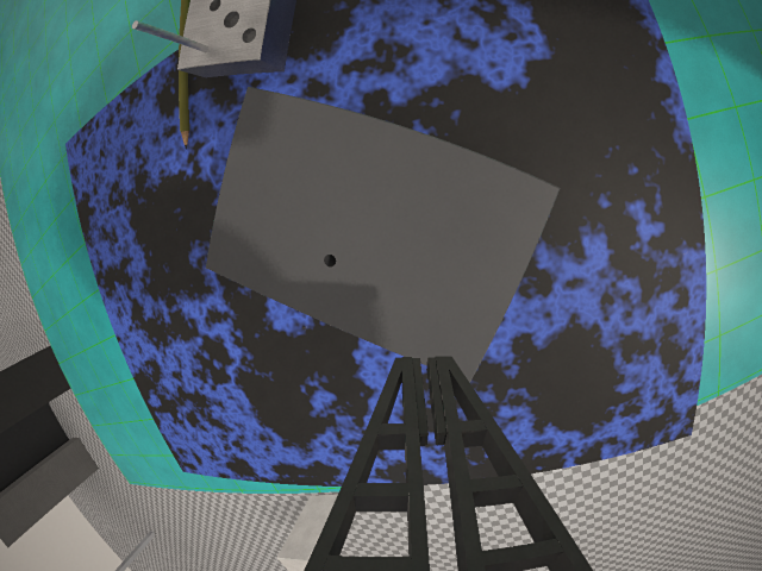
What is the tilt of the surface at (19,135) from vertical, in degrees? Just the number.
90

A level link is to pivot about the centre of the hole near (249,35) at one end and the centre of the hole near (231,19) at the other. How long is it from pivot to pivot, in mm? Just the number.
19

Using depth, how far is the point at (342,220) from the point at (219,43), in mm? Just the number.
146

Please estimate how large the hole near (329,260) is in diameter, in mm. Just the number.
5

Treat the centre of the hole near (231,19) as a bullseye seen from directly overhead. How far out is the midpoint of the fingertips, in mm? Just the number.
192

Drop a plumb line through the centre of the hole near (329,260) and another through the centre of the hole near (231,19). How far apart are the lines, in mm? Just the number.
154

